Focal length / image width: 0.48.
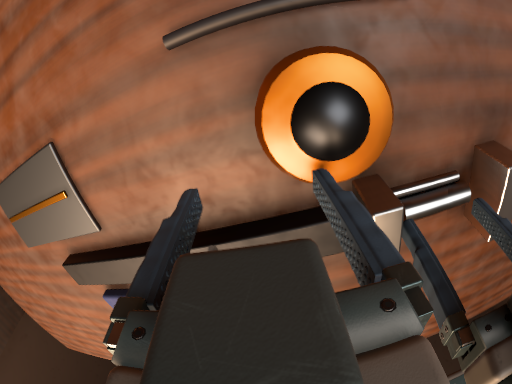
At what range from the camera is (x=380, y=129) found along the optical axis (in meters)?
0.15

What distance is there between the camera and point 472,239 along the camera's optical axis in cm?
26.2

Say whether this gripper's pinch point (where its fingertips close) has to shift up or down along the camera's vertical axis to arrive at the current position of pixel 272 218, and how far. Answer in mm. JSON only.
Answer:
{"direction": "down", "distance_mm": 28}

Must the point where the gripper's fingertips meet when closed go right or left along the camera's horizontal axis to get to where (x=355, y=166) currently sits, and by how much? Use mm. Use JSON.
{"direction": "right", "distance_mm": 70}

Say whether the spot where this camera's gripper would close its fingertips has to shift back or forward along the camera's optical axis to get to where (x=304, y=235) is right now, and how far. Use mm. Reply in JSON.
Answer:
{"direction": "forward", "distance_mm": 56}

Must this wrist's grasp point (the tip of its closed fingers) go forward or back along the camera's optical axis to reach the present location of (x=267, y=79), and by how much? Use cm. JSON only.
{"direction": "back", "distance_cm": 2.7}

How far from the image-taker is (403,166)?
0.700 feet

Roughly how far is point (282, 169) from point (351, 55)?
0.299ft

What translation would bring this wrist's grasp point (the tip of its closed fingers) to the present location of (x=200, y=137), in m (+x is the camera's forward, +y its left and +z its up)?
(0.041, 0.049, 0.047)

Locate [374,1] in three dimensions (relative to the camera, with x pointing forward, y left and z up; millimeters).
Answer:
(139, -97, 155)

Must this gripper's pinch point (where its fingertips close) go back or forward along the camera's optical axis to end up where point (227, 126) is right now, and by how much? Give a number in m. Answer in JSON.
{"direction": "forward", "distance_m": 0.035}

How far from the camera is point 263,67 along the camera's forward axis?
6.96 inches

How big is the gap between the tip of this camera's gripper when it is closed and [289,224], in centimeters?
7.5

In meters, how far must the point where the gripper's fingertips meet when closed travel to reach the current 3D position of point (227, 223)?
0.10

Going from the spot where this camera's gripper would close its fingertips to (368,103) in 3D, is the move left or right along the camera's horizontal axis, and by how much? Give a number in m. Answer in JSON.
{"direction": "right", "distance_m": 0.072}

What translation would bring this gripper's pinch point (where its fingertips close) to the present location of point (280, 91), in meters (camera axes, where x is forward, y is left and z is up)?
(-0.030, -0.015, 0.059)

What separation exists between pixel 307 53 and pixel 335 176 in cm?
8.6

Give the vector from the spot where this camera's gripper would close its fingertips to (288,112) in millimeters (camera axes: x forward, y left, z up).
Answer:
(-24, -20, 48)

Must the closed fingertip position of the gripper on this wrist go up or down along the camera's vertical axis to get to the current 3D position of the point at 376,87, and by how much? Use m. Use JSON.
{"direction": "up", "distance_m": 0.065}

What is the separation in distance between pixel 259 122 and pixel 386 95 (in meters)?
0.09
